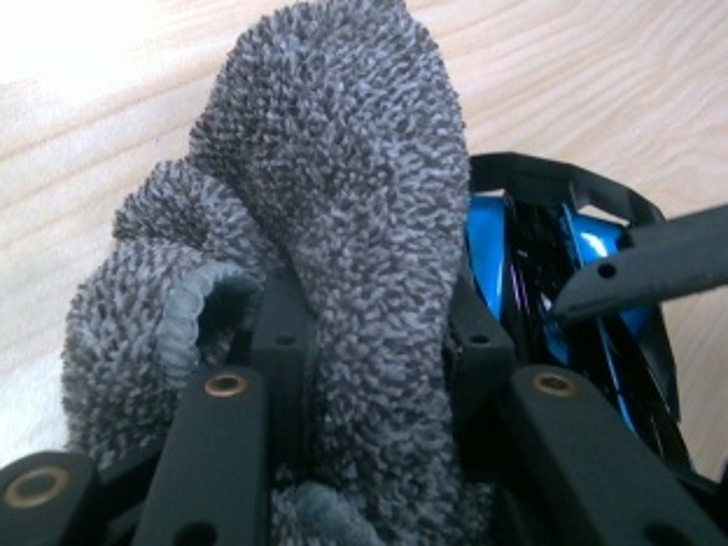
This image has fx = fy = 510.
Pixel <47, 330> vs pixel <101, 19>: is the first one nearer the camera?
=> Yes
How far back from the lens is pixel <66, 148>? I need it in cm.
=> 11.9cm
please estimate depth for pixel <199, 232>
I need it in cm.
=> 9.1cm
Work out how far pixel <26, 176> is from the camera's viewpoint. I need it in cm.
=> 11.2cm
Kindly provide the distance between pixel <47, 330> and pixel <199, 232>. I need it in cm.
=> 4.3cm
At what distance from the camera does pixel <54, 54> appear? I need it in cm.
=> 12.8cm
